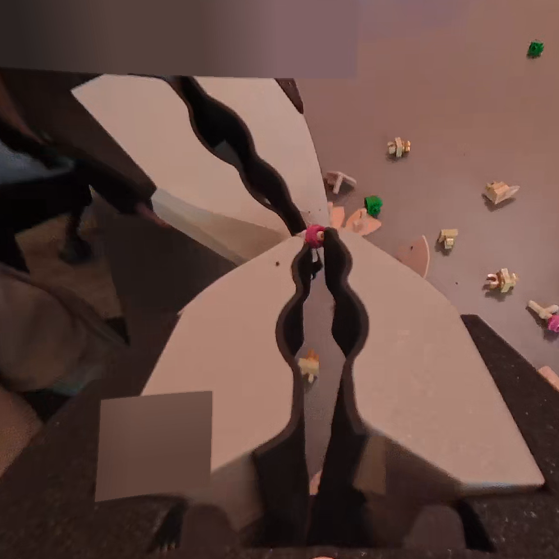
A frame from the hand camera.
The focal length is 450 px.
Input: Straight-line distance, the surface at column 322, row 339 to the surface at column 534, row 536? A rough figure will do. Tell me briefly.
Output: Roughly 14 centimetres in a straight line.
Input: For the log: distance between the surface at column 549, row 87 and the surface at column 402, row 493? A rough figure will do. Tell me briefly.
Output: Just about 31 centimetres.
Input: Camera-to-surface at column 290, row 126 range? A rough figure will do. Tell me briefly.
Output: 16 centimetres.
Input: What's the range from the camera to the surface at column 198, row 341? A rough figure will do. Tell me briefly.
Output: The surface at column 198, row 341 sits about 9 centimetres away.
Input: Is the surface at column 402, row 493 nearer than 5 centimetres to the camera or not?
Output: no
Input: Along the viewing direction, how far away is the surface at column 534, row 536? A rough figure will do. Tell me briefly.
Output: About 5 centimetres from the camera.
